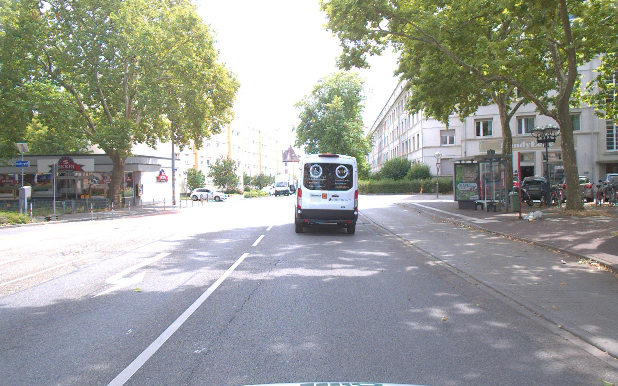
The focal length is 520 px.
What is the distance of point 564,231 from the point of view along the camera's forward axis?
14.6 m

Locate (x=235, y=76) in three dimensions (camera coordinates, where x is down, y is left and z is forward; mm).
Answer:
(-7645, 5578, 36669)

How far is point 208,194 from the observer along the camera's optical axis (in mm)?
60650

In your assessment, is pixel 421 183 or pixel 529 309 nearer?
pixel 529 309

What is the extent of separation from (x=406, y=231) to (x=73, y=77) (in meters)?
33.2

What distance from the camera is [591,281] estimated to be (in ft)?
27.4

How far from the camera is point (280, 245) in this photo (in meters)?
13.6

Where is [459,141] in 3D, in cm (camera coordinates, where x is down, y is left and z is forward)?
(-507, -1581, 5659)

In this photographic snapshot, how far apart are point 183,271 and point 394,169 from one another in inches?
1863

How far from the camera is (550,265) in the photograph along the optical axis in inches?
392

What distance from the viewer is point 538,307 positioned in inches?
261

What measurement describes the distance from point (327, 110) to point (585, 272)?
6425 cm

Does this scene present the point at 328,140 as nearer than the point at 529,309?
No

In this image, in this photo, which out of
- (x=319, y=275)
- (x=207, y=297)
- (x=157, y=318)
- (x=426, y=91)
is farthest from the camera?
(x=426, y=91)

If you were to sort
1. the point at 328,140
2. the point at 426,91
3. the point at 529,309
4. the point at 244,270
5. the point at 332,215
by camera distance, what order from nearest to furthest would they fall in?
the point at 529,309
the point at 244,270
the point at 332,215
the point at 426,91
the point at 328,140

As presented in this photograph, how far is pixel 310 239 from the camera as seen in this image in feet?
48.8

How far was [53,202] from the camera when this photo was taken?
120 ft

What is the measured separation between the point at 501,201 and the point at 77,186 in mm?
35930

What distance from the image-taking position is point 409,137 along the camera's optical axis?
229 feet

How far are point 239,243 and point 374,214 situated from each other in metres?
13.1

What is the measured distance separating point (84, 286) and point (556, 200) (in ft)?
80.9

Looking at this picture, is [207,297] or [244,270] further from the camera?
[244,270]

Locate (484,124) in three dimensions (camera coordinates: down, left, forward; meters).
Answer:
(-6.37, -17.52, 53.28)
